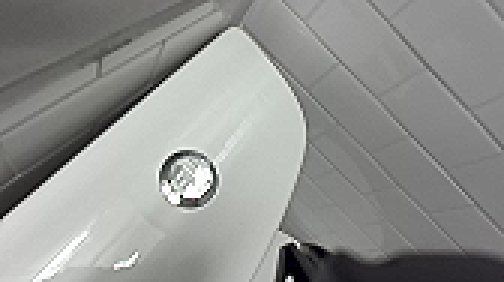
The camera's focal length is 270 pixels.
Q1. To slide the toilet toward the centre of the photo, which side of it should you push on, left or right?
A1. Left

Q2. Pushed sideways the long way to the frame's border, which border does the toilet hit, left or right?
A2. Right

